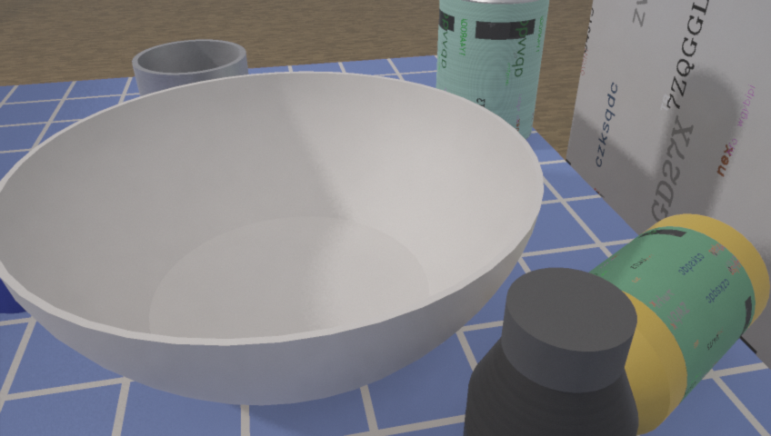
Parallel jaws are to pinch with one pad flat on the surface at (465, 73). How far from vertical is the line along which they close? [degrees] 90°.
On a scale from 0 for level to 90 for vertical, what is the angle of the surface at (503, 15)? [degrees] 90°.
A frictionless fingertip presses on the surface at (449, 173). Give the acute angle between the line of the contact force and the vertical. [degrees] 59°.
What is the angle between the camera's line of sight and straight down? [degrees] 57°.
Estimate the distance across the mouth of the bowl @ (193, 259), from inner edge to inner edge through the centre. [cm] 22.2 centimetres.
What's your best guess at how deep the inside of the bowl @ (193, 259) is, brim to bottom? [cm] 7.3 centimetres.
